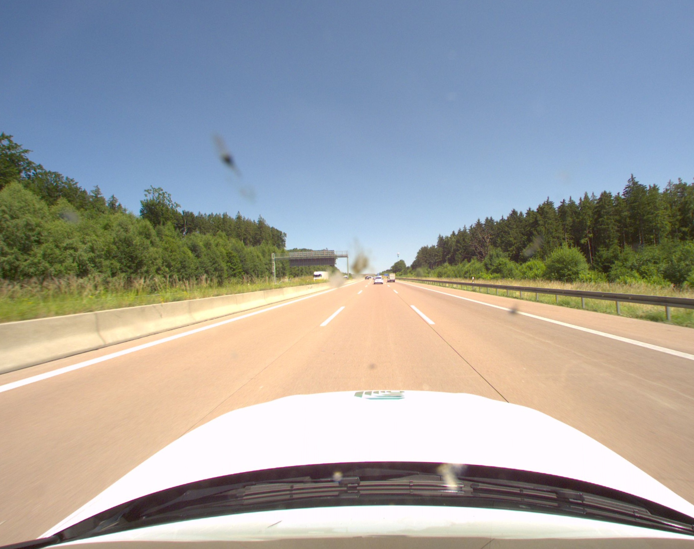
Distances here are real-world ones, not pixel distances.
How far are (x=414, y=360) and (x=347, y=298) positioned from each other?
16.1 meters

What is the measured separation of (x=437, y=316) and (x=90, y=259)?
4674 cm

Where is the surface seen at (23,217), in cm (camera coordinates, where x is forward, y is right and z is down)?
(3556, -3336, -587)

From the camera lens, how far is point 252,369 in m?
5.33

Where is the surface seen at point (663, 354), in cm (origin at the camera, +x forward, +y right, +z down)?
(507, 573, 143)

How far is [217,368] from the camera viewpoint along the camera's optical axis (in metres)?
5.49

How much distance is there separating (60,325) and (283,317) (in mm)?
6388

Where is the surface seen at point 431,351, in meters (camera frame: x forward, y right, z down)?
(6.08, 1.72, 1.53)

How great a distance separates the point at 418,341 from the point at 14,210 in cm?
4579

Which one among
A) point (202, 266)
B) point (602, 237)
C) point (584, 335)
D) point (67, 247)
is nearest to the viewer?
point (584, 335)

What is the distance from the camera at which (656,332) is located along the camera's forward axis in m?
6.94

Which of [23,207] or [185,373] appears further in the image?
[23,207]

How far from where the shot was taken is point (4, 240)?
34795mm

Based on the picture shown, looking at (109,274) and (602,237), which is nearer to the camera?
(109,274)

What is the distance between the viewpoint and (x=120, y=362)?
20.7 feet

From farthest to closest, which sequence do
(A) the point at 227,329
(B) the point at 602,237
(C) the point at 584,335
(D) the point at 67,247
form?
1. (B) the point at 602,237
2. (D) the point at 67,247
3. (A) the point at 227,329
4. (C) the point at 584,335

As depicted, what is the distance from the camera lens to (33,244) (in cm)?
3770

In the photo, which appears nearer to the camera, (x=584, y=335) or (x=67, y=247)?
(x=584, y=335)

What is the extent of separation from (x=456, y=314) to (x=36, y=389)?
10854 millimetres

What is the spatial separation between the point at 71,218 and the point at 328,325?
53.4 m

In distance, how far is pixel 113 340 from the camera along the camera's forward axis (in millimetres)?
7995

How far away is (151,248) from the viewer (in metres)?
55.0

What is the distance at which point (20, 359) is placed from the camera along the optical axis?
611cm
